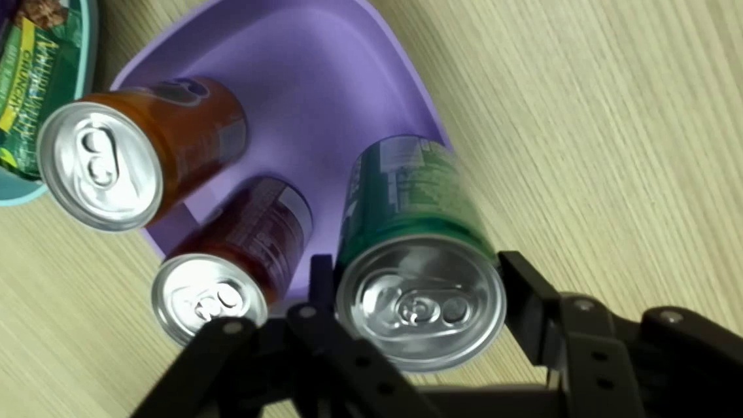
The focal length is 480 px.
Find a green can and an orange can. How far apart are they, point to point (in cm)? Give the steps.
Green can: pixel (421, 301), depth: about 14.6 cm
Orange can: pixel (139, 141), depth: about 18.4 cm
Gap in the image plane: about 11.6 cm
Depth gap = 18.4 - 14.6 = 3.8 cm
Straight-line distance = sqrt(gap in the image plane^2 + depth gap^2) = sqrt(11.6^2 + 3.8^2) = 12.2 cm
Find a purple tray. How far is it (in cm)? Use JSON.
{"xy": [305, 55], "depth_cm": 26.4}
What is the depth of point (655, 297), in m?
0.29
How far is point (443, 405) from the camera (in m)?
0.09
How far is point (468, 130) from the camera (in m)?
0.27
